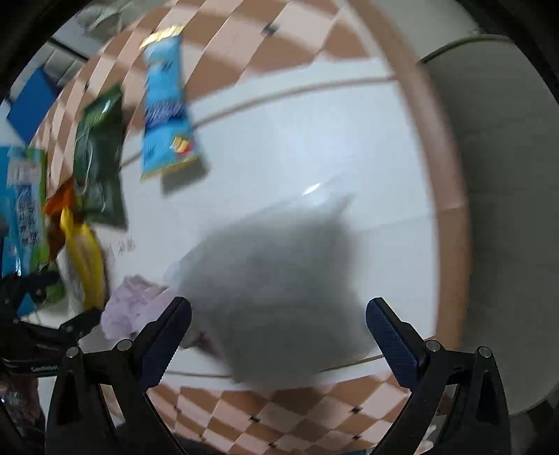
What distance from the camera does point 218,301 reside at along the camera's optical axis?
0.18 m

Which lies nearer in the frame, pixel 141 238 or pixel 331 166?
pixel 331 166

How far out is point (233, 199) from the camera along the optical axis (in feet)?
0.53

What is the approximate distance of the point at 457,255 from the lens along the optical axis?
14.3cm

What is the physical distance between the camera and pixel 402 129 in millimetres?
134

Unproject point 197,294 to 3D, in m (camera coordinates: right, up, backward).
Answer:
(-0.073, -0.051, -0.180)

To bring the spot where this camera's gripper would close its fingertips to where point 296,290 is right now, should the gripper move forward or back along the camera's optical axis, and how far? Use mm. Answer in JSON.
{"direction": "forward", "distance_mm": 39}

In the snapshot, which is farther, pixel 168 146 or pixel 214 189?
pixel 214 189

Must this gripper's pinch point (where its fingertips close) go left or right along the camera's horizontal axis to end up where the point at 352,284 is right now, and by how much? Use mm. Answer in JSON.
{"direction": "right", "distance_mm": 58}

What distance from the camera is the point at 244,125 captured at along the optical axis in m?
0.15

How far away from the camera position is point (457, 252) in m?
0.14

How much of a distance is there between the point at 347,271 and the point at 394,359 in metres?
0.09

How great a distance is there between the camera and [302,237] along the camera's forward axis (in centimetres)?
16.1

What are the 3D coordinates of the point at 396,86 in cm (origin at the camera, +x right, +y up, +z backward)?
(9.8, 12.4, -12.6)

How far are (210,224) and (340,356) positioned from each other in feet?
0.55

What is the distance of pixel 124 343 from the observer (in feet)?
0.20

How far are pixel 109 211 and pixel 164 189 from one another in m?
0.06

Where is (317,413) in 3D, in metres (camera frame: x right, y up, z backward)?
(0.047, -0.212, -0.193)

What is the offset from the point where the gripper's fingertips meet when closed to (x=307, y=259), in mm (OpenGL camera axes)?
(21, 19, -34)

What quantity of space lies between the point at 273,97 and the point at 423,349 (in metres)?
0.18

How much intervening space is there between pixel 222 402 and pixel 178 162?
0.27 meters

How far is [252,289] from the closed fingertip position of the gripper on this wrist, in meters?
0.05

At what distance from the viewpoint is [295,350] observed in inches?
7.05

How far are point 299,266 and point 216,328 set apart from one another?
100 millimetres

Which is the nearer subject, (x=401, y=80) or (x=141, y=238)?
(x=401, y=80)
